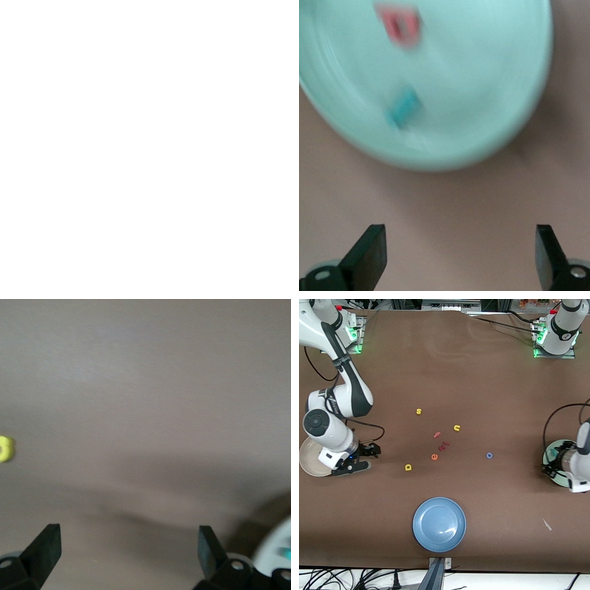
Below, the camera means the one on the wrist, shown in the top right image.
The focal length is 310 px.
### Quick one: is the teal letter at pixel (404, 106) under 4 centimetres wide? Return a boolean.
True

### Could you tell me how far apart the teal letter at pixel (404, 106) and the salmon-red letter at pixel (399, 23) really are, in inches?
2.6

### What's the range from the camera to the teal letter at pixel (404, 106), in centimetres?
25.3

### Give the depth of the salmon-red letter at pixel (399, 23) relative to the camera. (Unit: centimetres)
23.0

